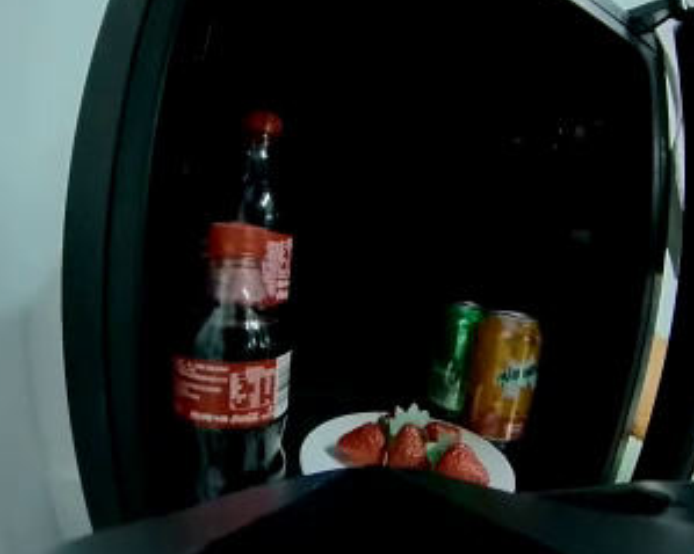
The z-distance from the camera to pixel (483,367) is 28.2 cm.
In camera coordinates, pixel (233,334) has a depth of 15.2 cm.
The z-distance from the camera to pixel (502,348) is 27.1 cm.
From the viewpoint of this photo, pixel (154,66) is 12.2 cm away.
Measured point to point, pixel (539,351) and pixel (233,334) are 24.7 cm apart.
